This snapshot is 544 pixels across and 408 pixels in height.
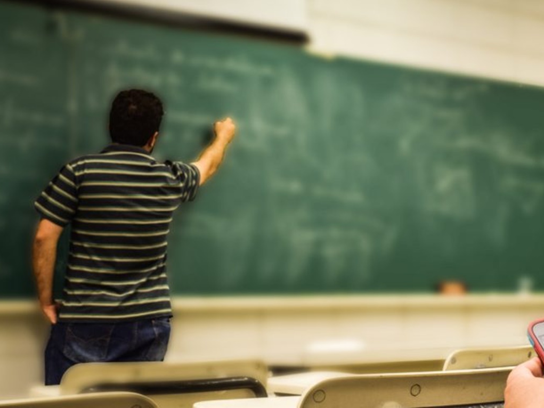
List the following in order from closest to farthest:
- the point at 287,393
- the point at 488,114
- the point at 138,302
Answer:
the point at 287,393, the point at 138,302, the point at 488,114

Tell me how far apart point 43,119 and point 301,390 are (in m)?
2.03

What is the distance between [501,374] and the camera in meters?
1.25

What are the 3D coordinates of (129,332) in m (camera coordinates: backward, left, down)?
(-2.36, 0.41, 0.37)

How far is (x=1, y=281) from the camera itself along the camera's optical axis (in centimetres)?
306

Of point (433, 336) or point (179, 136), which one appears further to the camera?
point (433, 336)

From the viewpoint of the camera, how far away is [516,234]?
4.57 metres

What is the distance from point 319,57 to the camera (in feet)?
13.1

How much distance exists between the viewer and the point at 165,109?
350 centimetres

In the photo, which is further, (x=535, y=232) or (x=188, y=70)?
(x=535, y=232)

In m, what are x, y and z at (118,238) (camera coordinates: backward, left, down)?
(-2.38, 0.44, 0.10)

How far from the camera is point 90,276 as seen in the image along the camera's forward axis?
2.37 meters

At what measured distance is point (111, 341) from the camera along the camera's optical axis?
7.73 ft

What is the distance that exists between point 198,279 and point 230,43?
1.06 m

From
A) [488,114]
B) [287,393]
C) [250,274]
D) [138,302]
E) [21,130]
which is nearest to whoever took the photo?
[287,393]

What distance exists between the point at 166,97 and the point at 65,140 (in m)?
0.50

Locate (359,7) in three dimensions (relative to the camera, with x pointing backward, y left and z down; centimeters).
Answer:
(-411, -43, -97)

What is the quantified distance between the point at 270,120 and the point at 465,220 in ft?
4.19

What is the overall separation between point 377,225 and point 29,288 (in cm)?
178

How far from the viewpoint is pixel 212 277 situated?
360 cm

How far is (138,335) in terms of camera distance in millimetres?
2375

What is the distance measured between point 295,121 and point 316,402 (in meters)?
2.90
